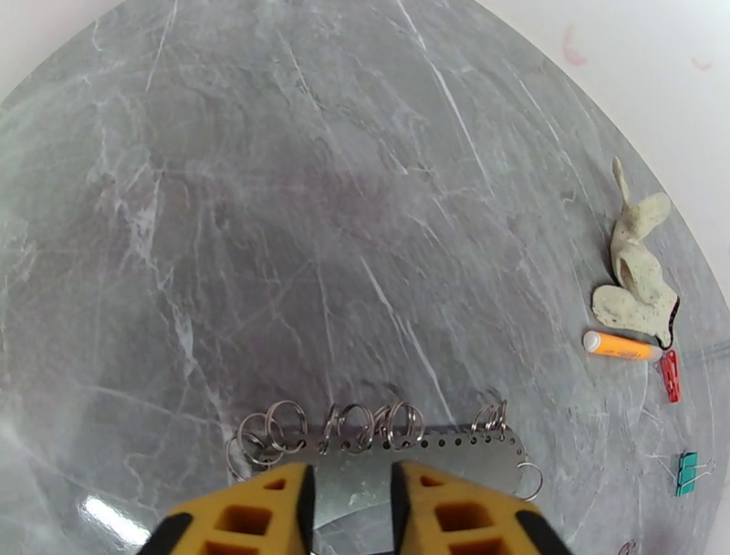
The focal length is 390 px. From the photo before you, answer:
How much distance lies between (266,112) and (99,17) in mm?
184

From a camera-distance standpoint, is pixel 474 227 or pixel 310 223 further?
pixel 474 227

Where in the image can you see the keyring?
(420, 423)

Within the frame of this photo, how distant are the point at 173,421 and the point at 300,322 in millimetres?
75

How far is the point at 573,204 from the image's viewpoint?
28.7 cm

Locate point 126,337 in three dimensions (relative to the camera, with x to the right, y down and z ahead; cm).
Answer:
(-10.2, 2.3, 14.5)

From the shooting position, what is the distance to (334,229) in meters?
0.196

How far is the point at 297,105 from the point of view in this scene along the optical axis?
0.696 ft

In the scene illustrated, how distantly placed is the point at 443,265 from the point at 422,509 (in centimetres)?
16.3

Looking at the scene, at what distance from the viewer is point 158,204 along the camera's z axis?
0.545ft

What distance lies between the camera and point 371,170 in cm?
21.6

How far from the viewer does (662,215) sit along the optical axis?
0.870 ft

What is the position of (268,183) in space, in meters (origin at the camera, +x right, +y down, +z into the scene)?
(-0.046, -0.053, 0.190)

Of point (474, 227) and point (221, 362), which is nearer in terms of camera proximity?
point (221, 362)

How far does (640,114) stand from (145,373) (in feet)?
2.006

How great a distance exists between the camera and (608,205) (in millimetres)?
315

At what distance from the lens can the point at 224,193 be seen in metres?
0.180

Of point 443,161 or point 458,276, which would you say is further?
point 443,161
